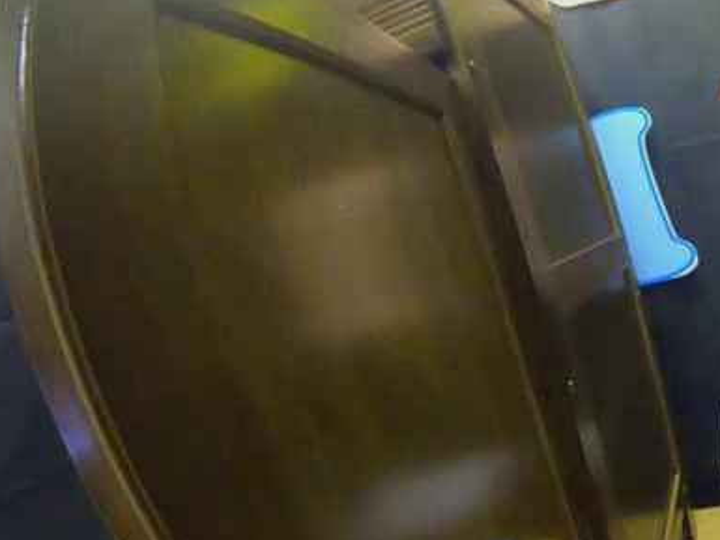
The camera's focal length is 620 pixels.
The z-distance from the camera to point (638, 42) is 77.0 centimeters.
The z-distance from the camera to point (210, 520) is 11.6 centimeters.
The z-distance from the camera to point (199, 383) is 12.7 centimeters.
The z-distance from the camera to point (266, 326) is 15.1 centimeters.
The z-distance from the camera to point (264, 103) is 16.9 centimeters.
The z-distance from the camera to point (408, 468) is 18.4 centimeters.
